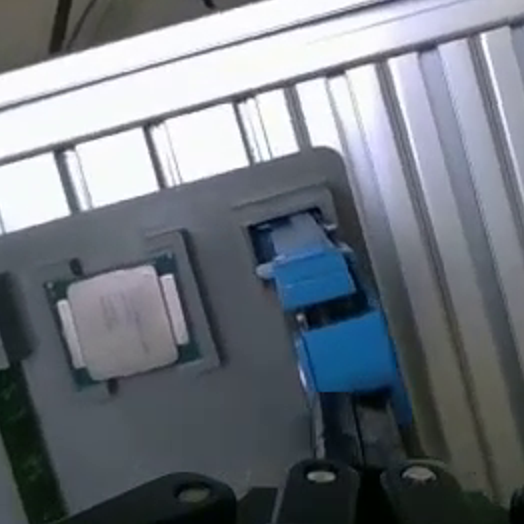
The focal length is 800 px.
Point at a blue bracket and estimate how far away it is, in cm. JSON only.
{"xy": [345, 339], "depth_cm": 18.0}
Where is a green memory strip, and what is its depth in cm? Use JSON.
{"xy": [7, 383], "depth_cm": 31.8}
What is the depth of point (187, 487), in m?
0.107
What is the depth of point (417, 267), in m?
0.337
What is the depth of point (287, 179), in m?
0.330
